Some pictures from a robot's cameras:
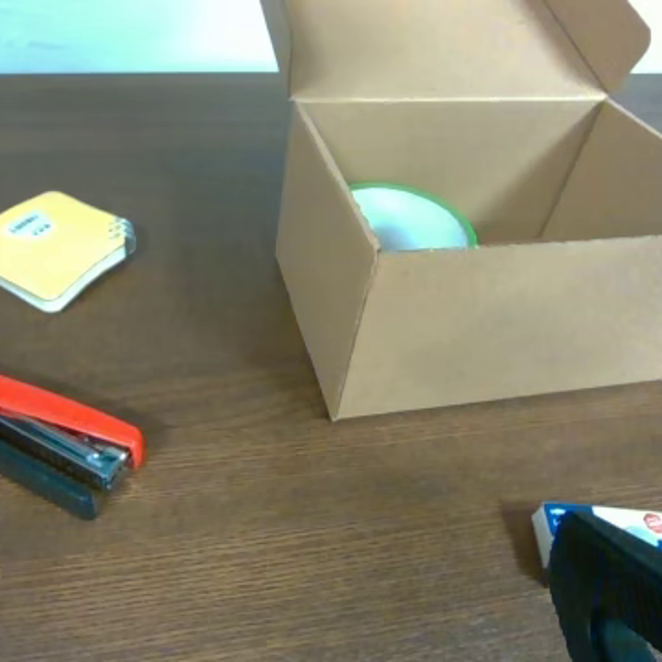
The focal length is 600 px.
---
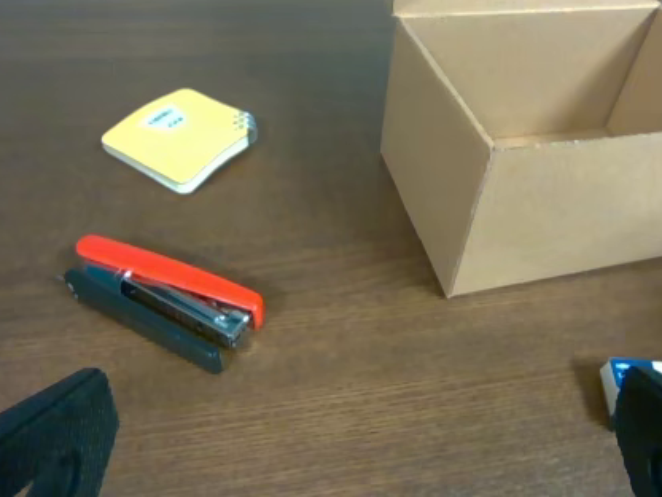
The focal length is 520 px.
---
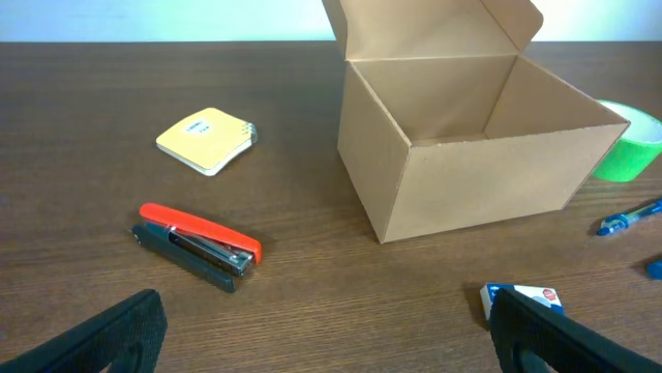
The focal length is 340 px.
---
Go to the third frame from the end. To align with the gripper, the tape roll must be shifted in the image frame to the left.
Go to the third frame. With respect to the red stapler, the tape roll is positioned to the right in the frame.
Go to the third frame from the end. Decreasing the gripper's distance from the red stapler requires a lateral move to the left.
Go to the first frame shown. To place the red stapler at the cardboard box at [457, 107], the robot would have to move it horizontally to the right in the image.
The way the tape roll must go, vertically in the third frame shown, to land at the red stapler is down.
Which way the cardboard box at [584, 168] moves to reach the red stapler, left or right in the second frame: left.
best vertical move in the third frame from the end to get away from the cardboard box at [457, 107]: down
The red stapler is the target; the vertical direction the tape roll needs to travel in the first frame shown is down.
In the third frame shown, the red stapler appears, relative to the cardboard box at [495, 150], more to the left.
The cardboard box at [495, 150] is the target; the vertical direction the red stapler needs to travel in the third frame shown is up.
